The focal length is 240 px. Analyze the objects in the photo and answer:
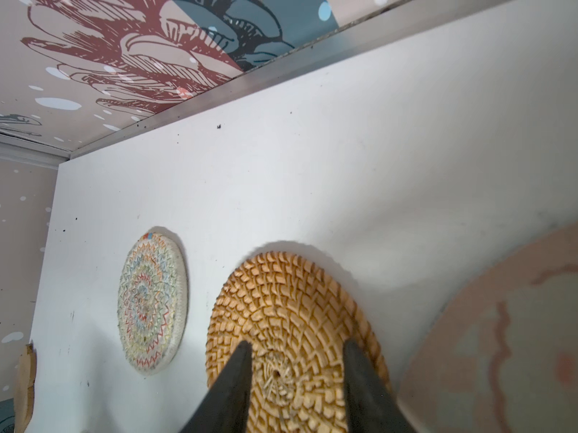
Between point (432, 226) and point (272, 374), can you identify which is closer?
point (432, 226)

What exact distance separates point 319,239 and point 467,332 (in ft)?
0.211

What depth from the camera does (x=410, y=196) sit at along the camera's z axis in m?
0.094

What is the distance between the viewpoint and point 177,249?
0.620ft

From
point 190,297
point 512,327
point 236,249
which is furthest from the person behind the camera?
point 190,297

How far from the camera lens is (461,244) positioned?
0.272 feet

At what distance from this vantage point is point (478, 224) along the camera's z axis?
0.081 m

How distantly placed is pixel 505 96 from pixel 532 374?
0.269 feet

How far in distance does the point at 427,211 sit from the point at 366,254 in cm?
2.9

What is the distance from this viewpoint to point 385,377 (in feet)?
0.299

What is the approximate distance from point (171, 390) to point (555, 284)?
0.717 feet

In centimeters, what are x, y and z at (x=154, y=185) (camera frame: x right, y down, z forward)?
(-12.5, -2.7, 23.1)

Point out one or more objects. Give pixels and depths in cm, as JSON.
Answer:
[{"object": "rattan coaster", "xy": [289, 337], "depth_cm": 11.4}]

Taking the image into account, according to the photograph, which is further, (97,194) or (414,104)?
(97,194)

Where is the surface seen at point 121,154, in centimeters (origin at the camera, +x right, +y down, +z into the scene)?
(-19.6, -6.8, 29.2)

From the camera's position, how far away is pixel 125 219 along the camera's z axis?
10.27 inches

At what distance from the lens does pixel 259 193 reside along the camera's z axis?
5.73 inches

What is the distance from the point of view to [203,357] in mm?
161
